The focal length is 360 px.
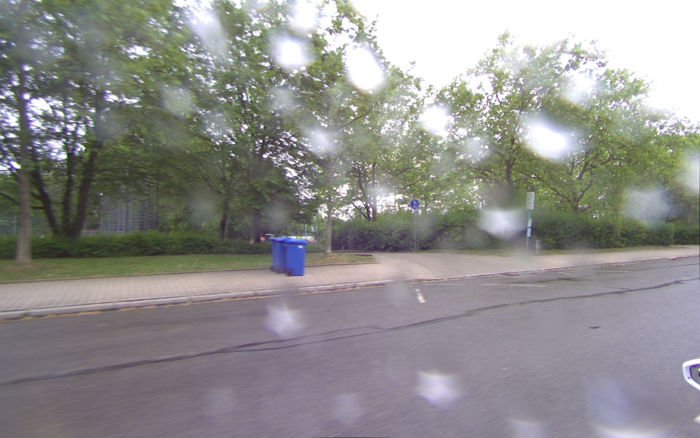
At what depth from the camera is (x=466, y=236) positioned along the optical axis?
2123cm

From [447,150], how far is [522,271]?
28.4 ft

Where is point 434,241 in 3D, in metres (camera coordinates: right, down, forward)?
(4.83, 1.12, 21.08)

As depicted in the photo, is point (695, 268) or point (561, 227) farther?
point (561, 227)

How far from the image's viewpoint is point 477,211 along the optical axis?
2161 cm

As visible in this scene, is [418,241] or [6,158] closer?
[6,158]

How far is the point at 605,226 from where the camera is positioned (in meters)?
26.0

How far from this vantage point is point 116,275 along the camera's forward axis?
949cm

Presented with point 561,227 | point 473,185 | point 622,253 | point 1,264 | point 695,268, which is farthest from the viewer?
point 473,185

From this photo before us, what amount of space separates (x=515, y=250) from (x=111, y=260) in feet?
60.6

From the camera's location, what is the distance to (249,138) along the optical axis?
44.0 ft

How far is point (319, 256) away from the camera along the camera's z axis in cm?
1425

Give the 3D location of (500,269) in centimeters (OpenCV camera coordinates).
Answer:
(533, 168, 1295)

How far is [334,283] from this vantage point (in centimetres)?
959

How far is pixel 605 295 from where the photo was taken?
7.85m

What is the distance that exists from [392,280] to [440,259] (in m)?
5.29

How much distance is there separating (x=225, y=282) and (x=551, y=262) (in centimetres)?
1335

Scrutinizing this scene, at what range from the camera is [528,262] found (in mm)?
15127

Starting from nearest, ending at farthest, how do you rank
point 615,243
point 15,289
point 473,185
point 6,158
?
1. point 15,289
2. point 6,158
3. point 615,243
4. point 473,185

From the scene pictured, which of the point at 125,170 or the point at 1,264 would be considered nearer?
the point at 1,264

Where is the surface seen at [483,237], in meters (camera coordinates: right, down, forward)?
(7.83, 0.92, 21.38)

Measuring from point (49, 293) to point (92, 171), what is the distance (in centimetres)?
656

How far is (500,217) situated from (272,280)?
16929mm
